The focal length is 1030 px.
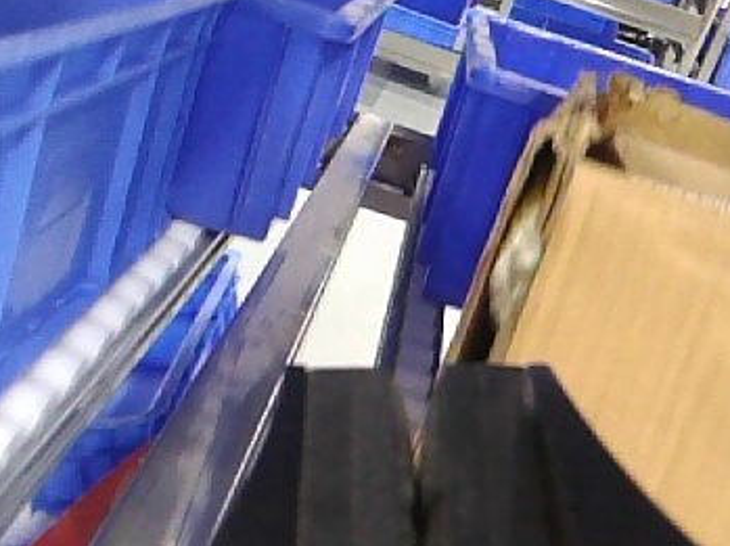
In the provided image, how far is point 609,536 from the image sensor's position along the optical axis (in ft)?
0.27

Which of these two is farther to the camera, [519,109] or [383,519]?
[519,109]

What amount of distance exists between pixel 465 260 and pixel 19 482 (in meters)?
0.33

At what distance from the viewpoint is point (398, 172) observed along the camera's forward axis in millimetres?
1094

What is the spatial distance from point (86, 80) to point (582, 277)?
213mm

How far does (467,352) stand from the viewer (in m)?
0.39

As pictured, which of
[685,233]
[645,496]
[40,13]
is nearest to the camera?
[645,496]

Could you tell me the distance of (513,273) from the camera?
36.5 centimetres

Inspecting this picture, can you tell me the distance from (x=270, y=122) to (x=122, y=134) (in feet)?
0.55

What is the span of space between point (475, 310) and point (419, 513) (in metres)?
0.29

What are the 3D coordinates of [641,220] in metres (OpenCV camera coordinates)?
(0.093, -0.017, 0.347)

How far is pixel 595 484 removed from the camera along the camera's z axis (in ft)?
0.30

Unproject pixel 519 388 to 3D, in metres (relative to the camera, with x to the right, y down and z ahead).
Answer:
(0.016, 0.012, 0.110)

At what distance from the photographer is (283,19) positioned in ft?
2.09

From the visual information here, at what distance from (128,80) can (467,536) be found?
415 millimetres

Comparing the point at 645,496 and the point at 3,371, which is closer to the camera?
the point at 645,496

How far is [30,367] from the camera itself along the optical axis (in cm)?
48.7

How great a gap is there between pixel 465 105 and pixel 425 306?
13.7cm

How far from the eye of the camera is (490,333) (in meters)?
0.39

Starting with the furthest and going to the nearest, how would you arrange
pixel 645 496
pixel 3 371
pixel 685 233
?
pixel 3 371 → pixel 685 233 → pixel 645 496

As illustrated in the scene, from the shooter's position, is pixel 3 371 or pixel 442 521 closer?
pixel 442 521

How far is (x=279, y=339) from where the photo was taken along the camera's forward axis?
1.764 feet

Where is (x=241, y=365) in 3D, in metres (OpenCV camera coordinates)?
(-0.057, 0.043, 0.502)
